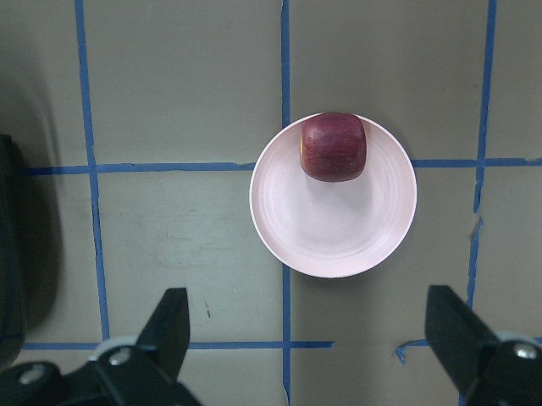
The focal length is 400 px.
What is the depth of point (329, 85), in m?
0.474
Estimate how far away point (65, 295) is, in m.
0.516
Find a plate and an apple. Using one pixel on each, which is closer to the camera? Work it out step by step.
Plate: pixel (330, 230), depth ~ 49.5 cm
Apple: pixel (334, 144), depth ~ 40.6 cm
Depths: 40.6 < 49.5
Closer to the camera: apple
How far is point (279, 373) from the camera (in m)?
0.533
